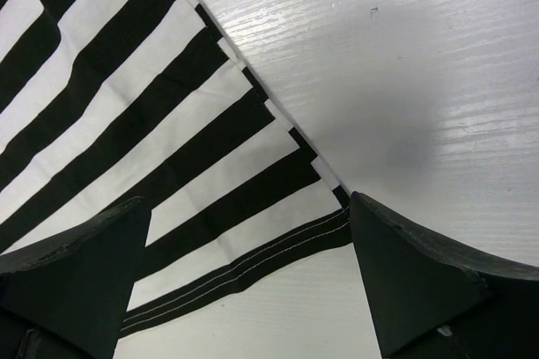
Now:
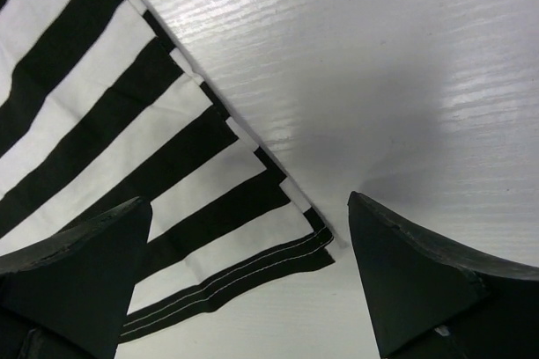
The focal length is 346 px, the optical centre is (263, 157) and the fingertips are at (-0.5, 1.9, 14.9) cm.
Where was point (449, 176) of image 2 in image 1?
[456, 175]
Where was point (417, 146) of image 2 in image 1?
[428, 147]
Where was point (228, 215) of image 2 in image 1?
[261, 193]
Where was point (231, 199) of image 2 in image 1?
[264, 178]
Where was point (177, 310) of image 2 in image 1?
[206, 291]
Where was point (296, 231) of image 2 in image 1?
[325, 208]
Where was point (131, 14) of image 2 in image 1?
[185, 7]
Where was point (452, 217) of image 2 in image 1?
[458, 210]
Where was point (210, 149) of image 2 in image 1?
[247, 129]
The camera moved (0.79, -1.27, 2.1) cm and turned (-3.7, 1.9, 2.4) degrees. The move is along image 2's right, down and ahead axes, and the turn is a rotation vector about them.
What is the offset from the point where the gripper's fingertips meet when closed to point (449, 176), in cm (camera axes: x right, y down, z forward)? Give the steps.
Match in image 1: (456, 175)
Lens distortion: small
With the camera's turn undone = (456, 175) rotated by (3.7, -1.9, -2.4) degrees = (441, 145)
Parallax in y = 145 - 176 = -31 px
Pixels from centre = 145 - 157 = -12 px
Depth = (focal length · move down - pixels from centre · move ahead) / parallax = (346 · (-1.27) - (-12) · 2.1) / (-31) = (-439.42 - (-25.2)) / (-31) = -414.22 / (-31) = 13.4 cm
Right of the camera = (x - centre x) · depth / focal length = (449 - 263) · 13.4 / 346 = 7.2 cm
Down from the camera = (y - centre y) · depth / focal length = (176 - 157) · 13.4 / 346 = 0.7 cm
From the fingertips = (right, down, depth) - fingertips = (7.2, 0.7, 13.4) - (-0.5, 1.9, 14.9) = (7.7, -1.2, -1.5) cm
Between the fingers? no
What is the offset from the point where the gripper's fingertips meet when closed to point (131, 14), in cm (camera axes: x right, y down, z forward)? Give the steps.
Match in image 1: (185, 7)
Lens distortion: small
With the camera's turn undone = (185, 7) rotated by (3.7, -1.9, -2.4) degrees = (163, -18)
Parallax in x = 163 - 131 = 32 px
Pixels from centre = 163 - 263 = -100 px
Depth = (focal length · move right - pixels from centre · move ahead) / parallax = (346 · 0.79 - (-100) · 2.1) / 32 = (273.34 - (-210)) / 32 = 483.34 / 32 = 15.1 cm
Right of the camera ≈ -5.9 cm
Down from the camera ≈ -6.3 cm
From the fingertips = (right, down, depth) - fingertips = (-5.9, -6.3, 15.1) - (-0.5, 1.9, 14.9) = (-5.4, -8.2, 0.2) cm
Between the fingers? no
